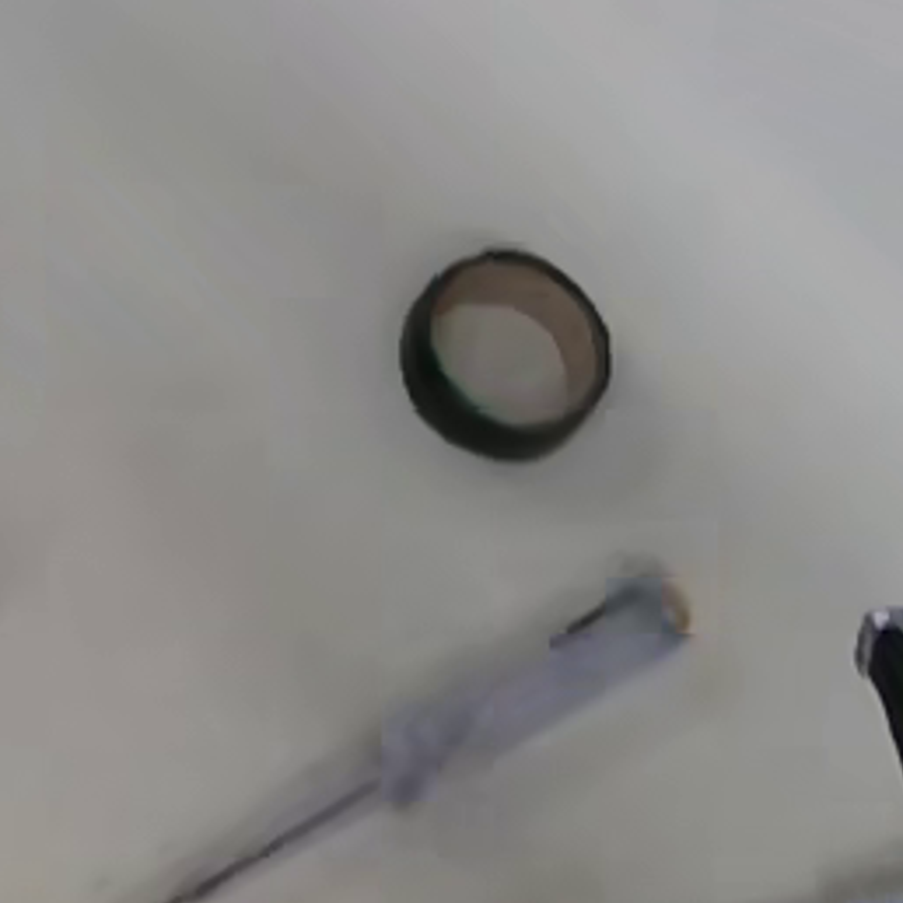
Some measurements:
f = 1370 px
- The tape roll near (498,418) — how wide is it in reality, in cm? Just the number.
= 3.9
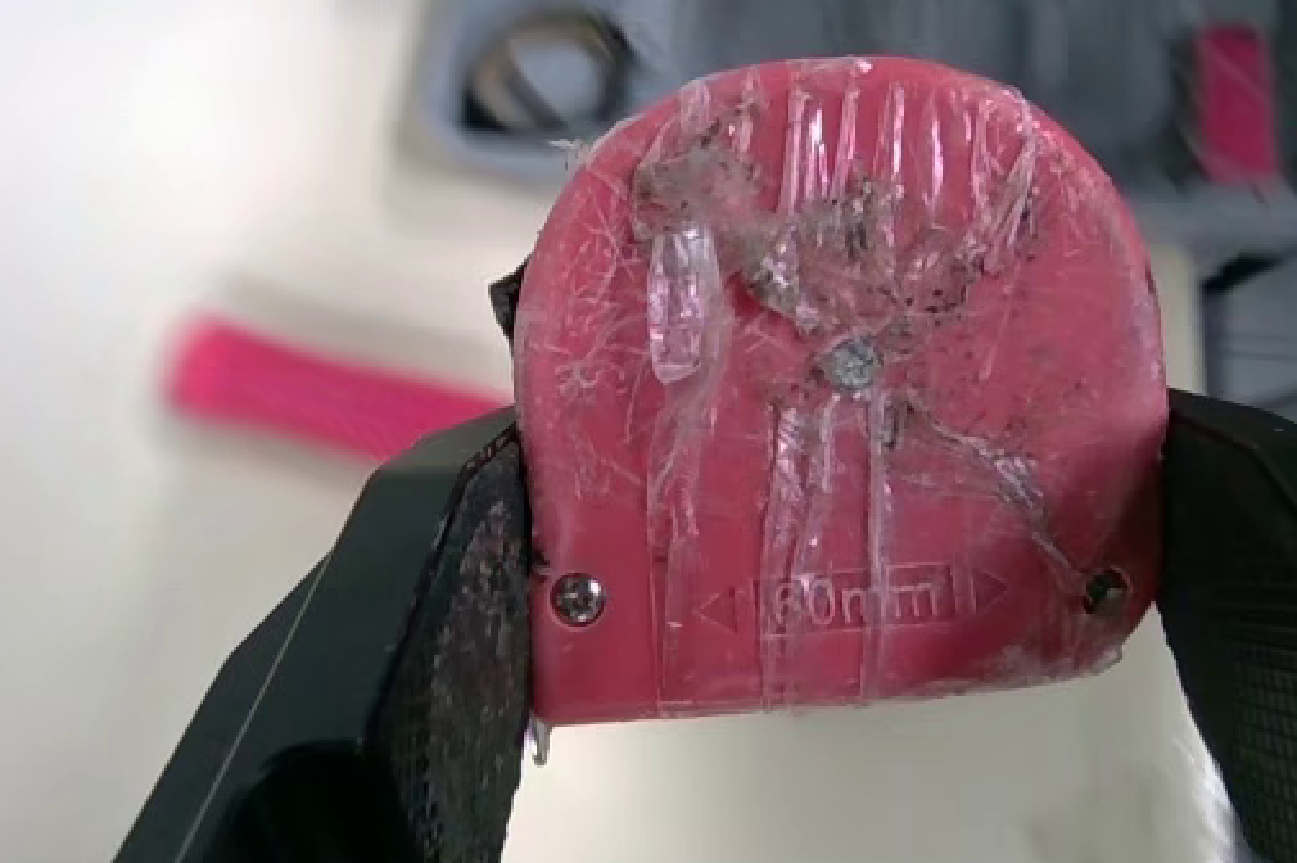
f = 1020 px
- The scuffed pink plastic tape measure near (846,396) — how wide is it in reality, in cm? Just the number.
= 5.8
